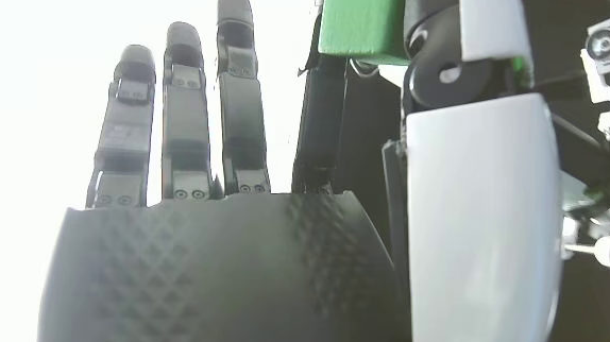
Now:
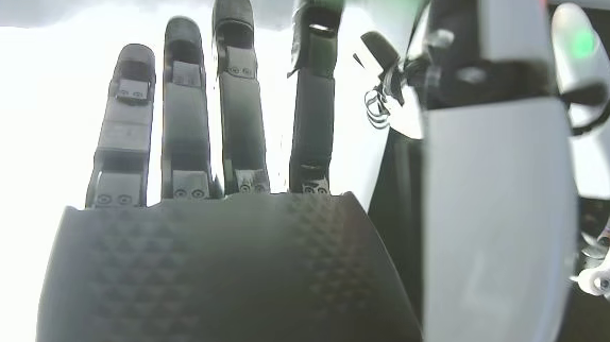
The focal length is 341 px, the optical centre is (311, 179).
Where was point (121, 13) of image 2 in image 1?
out of view
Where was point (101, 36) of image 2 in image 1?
out of view
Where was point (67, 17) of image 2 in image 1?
out of view
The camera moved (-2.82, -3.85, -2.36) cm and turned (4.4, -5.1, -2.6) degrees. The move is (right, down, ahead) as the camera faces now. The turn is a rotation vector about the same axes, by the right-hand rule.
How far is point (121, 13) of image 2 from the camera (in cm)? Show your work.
Same point in image 1: out of view, so can't triangulate
Depth ~ 29.9 cm
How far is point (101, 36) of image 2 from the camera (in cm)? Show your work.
Same point in image 1: out of view, so can't triangulate
Depth ~ 29.9 cm
